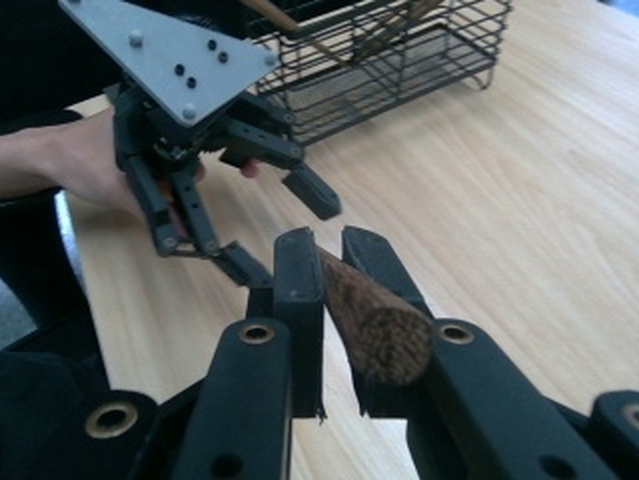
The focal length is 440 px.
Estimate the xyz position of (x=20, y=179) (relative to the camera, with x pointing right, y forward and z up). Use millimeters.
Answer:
(-210, 289, 43)

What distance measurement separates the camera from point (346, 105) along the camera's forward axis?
1.357ft

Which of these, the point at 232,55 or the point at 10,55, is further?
the point at 10,55

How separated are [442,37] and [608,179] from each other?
0.744 feet

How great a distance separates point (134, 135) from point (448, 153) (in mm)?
255

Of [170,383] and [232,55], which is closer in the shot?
[232,55]

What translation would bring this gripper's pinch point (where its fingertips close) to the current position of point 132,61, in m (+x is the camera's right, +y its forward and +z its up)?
(-0.082, 0.071, 0.085)

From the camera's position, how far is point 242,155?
0.269 metres

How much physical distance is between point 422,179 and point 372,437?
202 mm

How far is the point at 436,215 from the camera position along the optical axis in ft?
1.092

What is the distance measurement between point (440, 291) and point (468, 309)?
20 millimetres

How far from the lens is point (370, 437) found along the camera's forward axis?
0.787ft

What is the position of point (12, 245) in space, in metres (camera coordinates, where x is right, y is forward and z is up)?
(-0.306, 0.410, -0.005)

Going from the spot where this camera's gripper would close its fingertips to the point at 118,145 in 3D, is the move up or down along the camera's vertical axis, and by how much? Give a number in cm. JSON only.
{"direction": "up", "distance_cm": 5.6}

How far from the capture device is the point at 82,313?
48.8 centimetres

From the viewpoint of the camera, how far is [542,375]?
25.8cm

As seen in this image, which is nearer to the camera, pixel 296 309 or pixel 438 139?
pixel 296 309

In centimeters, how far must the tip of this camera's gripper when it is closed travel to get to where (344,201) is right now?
23.7

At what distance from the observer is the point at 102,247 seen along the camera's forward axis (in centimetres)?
33.0

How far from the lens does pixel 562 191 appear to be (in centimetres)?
34.1

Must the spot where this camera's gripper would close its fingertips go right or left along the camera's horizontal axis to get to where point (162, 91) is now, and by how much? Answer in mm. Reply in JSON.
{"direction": "left", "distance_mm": 72}

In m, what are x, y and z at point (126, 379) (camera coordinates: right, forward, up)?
(-0.122, 0.265, -0.088)

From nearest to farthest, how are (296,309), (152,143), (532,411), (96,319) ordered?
(532,411), (296,309), (152,143), (96,319)

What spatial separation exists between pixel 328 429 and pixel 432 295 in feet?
0.358

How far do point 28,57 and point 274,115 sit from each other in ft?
3.490

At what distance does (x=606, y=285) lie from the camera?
291 mm

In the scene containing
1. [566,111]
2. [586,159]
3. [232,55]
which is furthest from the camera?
[566,111]
